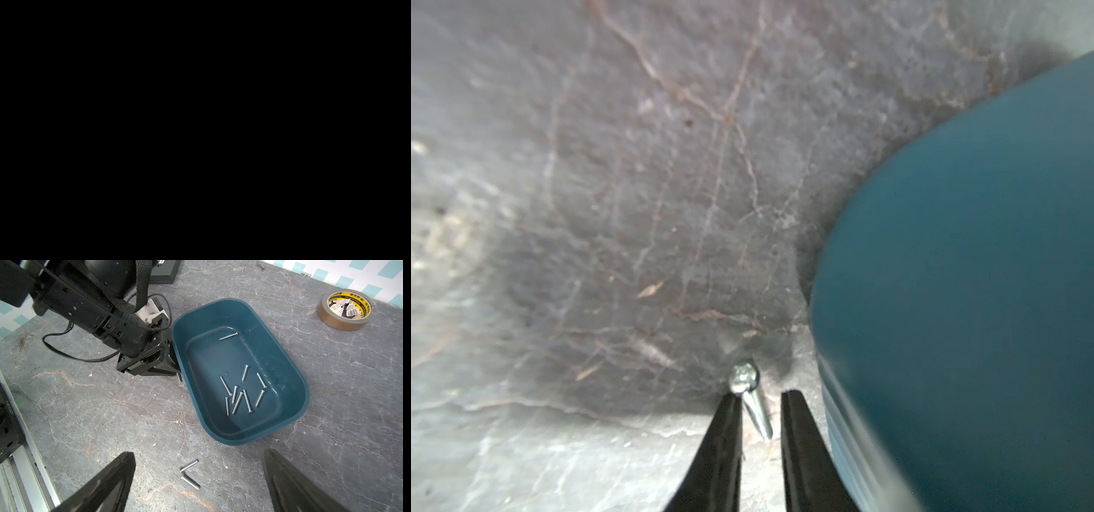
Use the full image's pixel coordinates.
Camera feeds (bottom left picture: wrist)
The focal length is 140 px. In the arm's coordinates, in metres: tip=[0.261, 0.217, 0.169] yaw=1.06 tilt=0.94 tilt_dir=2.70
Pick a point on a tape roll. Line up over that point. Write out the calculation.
Tape roll: at (344, 309)
Going straight down, the gripper lands at: (207, 460)
Error right in the image ≈ 0.309 m
Error up in the image ≈ 0.281 m
Image right, in the arm's axes = (cos(yaw), sin(yaw)) = (cos(1.06), sin(1.06)) = (0.489, 0.872)
Image up, in the arm's axes = (-sin(yaw), cos(yaw)) = (-0.872, 0.489)
Move = error right × image right + error up × image up = 0.309 × (0.489, 0.872) + 0.281 × (-0.872, 0.489) = (-0.094, 0.407) m
Target = tip + move = (0.261, 0.217) + (-0.094, 0.407) = (0.167, 0.624) m
Length of the move = √((-0.094)² + 0.407²) = 0.418 m
Lined up already (within 0.02 m)? 0.418 ≥ 0.02, so no
